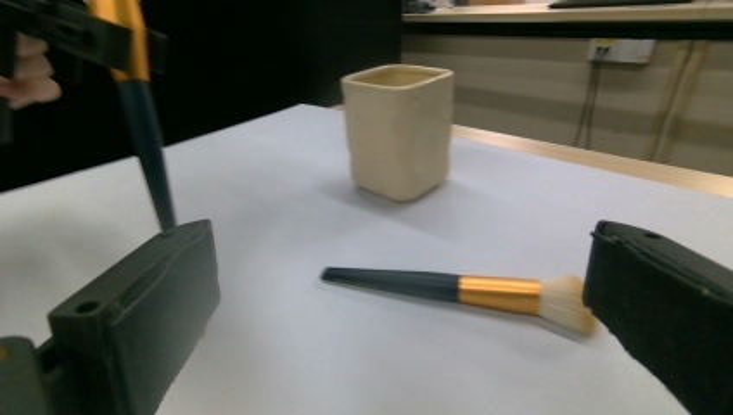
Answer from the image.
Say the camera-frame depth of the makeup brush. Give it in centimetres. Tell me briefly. 21.4 cm.
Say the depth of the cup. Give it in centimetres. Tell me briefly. 29.6 cm.
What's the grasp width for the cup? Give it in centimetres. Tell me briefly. roughly 9.6 cm
